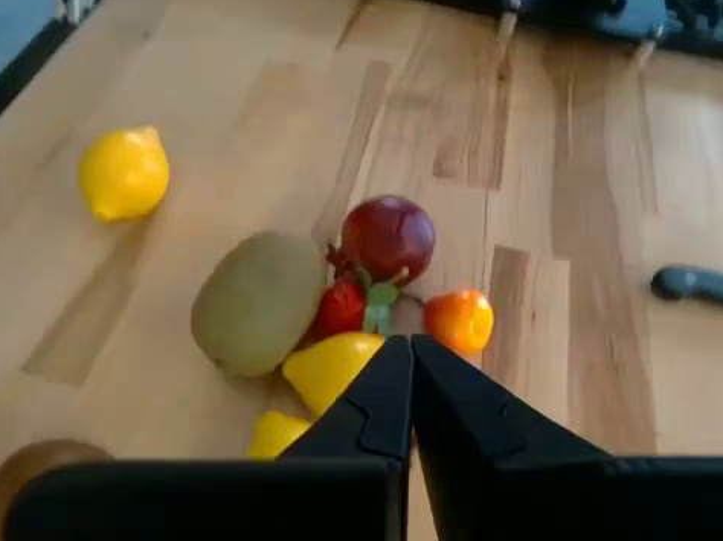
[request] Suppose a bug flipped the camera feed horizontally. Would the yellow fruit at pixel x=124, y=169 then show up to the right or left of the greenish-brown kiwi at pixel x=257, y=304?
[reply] right
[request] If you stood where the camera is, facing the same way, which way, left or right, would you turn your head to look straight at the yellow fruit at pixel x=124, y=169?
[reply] left
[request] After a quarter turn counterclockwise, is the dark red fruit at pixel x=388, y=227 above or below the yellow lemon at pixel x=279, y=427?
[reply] above
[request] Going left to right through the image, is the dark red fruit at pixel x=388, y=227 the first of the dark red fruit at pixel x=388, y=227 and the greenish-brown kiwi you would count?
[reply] no
